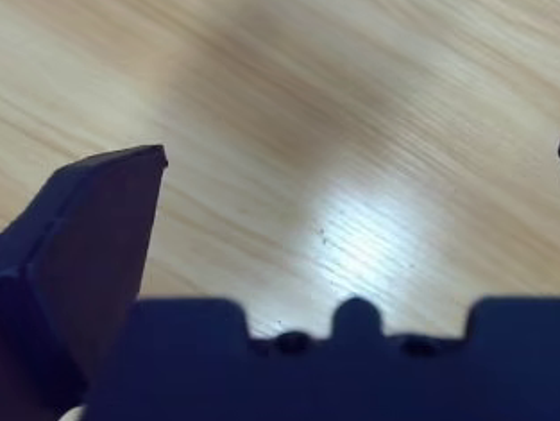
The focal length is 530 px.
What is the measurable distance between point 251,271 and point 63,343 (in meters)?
0.21

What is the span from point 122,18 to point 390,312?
20.8cm

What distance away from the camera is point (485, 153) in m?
0.28

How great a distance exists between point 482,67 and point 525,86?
1.04 inches

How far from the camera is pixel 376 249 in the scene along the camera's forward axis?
28.5cm

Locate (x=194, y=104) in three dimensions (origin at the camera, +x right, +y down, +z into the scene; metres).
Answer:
(-0.044, -0.055, 0.281)

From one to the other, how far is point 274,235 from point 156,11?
130mm

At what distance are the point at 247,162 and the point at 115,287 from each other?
0.19 m

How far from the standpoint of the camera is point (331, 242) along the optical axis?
28.6 centimetres

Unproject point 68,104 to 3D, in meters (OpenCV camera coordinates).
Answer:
(-0.106, -0.054, 0.284)

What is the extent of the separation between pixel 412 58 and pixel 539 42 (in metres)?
0.07

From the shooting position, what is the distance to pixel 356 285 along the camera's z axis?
0.29 m

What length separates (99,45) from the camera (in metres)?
0.28

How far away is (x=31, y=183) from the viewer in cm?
29.0

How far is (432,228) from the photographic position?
283mm

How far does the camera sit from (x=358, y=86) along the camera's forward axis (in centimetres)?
27.6

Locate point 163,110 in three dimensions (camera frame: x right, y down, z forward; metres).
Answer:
(-0.059, -0.052, 0.282)

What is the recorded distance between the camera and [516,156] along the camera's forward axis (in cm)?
27.6
